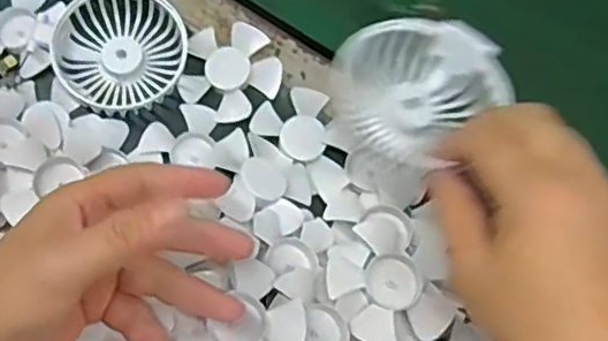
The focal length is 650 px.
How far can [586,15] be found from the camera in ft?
1.949

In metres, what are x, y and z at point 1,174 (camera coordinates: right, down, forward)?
(-0.188, 0.003, 0.386)

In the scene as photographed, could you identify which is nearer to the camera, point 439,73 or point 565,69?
point 439,73

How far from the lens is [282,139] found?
0.433 metres

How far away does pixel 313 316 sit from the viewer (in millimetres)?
367

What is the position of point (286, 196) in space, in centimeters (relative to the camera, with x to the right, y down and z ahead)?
(-1.2, 1.6, 41.8)

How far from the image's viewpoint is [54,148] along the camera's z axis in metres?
0.400

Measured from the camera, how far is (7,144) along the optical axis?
0.394m

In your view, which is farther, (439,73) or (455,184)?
(439,73)

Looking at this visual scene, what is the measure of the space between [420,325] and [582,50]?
1.129 ft

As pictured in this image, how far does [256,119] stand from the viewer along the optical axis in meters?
0.441

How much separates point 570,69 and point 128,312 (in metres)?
0.455

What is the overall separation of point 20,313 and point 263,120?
224 mm

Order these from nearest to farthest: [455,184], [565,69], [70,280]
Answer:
[70,280] < [455,184] < [565,69]

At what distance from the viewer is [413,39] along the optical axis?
378mm

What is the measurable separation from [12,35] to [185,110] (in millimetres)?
138

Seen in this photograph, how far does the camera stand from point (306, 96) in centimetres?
43.9

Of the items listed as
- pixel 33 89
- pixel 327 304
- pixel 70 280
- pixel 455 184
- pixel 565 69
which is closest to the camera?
pixel 70 280

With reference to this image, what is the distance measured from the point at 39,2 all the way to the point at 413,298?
320 mm

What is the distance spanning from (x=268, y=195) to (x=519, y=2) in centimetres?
34.0

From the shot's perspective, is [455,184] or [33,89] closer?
[455,184]

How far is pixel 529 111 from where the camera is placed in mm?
306

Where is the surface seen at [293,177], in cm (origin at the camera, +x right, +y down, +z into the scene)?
(-0.8, 0.4, 42.3)
